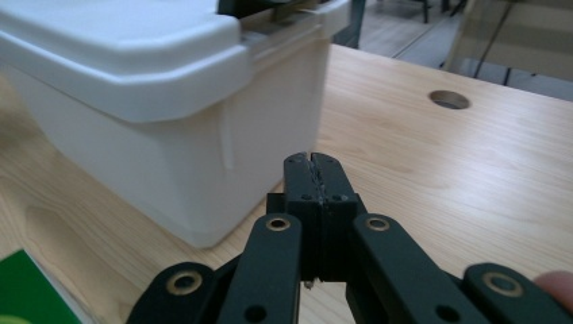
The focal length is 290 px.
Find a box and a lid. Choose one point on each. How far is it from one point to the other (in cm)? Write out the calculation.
Box: at (169, 89), depth: about 10.8 cm
Lid: at (147, 58), depth: about 10.3 cm
Gap across the image: about 1.1 cm
Depth gap = 10.8 - 10.3 = 0.5 cm
Total distance = sqrt(gap across the image^2 + depth gap^2) = sqrt(1.1^2 + 0.5^2) = 1.2 cm
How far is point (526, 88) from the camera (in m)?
1.690
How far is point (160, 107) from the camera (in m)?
0.111
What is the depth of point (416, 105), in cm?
35.3
